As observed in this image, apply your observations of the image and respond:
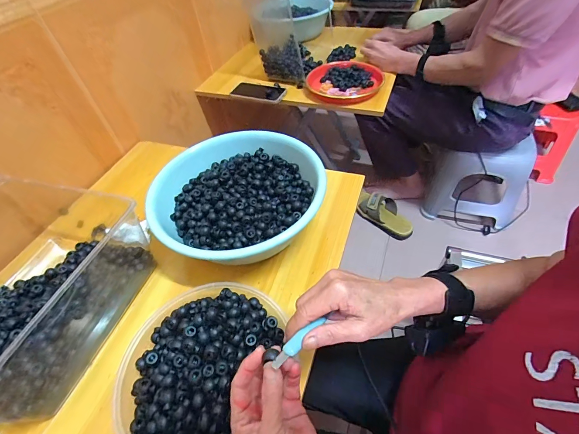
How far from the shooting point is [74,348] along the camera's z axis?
15.96 inches

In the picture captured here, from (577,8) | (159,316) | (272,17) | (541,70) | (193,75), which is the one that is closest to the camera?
(159,316)

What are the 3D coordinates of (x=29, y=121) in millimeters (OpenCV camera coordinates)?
(-475, -175, 553)

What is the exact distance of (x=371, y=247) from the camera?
1096mm

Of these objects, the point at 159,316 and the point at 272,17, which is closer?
the point at 159,316

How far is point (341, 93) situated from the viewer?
0.84 m

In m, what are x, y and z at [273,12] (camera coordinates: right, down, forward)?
(-0.054, -0.688, 1.014)

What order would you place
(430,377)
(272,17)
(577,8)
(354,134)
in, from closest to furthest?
(430,377) → (577,8) → (272,17) → (354,134)

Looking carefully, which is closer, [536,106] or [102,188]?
[102,188]

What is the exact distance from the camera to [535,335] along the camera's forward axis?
0.21 metres

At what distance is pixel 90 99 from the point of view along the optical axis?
663 millimetres

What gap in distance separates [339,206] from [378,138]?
0.68 m

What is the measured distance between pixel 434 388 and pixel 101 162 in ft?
2.50

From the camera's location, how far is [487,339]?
0.846 feet

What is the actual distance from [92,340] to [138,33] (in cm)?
69.1

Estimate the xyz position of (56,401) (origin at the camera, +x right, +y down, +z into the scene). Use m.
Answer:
(-0.297, 0.236, 0.389)

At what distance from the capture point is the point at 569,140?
1.10 metres

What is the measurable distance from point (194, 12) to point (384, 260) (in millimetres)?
993

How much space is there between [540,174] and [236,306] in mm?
1315

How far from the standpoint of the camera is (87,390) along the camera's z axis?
41.8 centimetres

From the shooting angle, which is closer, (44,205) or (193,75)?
(44,205)

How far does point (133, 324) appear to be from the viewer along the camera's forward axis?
477 mm

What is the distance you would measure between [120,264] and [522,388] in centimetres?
54.3
